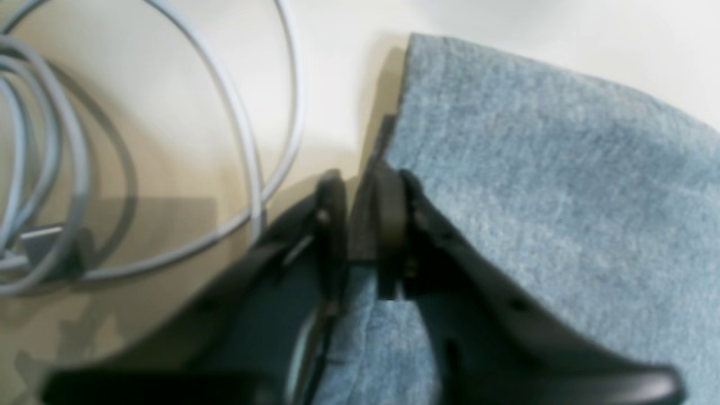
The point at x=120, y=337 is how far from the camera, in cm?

Maybe 10.4 cm.

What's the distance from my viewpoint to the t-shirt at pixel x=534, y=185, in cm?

12.6 cm or so.

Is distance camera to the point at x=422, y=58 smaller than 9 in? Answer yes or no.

Yes

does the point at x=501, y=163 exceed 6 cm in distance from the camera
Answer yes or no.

Yes

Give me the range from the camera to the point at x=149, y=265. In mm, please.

Approximately 105 mm.

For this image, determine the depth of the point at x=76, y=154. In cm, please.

It's roughly 10.2 cm from the lens.

